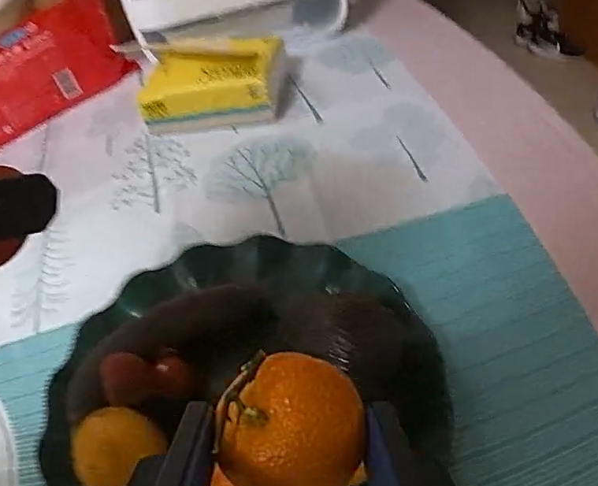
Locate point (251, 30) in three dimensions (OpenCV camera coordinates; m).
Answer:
(-0.054, -0.250, 0.524)

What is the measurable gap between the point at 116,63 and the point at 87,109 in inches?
2.77

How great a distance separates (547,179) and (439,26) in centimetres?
28.6

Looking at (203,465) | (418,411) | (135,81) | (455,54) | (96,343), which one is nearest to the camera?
(203,465)

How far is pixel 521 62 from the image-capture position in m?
1.719

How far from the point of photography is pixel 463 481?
218mm

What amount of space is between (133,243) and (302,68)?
26.8 centimetres

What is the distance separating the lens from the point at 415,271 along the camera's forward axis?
0.310m

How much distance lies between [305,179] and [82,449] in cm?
25.9

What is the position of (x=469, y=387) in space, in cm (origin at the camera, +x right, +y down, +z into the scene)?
(9.7, 8.0, 25.2)

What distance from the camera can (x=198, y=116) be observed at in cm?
44.2

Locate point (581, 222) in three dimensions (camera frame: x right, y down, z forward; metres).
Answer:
(0.207, -0.019, 0.312)

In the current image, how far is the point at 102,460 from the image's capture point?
0.675ft

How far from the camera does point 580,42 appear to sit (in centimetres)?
170.8

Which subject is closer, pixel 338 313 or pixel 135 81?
pixel 338 313

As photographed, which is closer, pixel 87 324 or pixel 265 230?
pixel 87 324

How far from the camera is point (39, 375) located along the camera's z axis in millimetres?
306

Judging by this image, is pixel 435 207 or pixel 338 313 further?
pixel 435 207

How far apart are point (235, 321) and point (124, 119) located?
1.087 ft

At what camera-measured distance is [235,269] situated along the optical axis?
0.314 meters

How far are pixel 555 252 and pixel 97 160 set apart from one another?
0.428m

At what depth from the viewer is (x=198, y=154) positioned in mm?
432

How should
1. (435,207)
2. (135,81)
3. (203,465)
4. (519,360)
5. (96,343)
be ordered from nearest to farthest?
(203,465), (519,360), (96,343), (435,207), (135,81)
